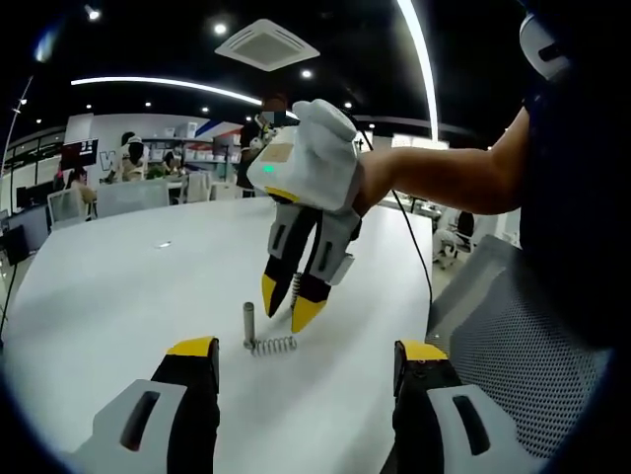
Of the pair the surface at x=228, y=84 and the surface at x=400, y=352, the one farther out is the surface at x=228, y=84.
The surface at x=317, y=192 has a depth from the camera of 0.132 m.
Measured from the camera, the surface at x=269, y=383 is 0.165 m away.
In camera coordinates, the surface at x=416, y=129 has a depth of 3.807 m.
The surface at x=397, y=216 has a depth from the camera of 1.355 m.
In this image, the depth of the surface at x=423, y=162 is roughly 0.194 m.
